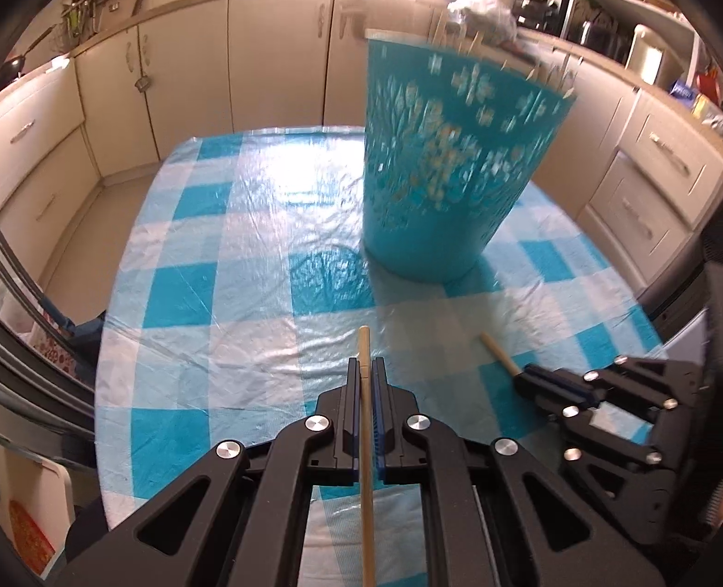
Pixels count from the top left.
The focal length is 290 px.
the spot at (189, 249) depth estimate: 200 mm
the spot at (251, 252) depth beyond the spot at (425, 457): 141 mm
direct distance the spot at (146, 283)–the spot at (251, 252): 91 mm
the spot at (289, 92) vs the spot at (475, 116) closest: the spot at (475, 116)
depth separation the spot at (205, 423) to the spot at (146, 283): 46 mm
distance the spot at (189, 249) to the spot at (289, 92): 996 mm
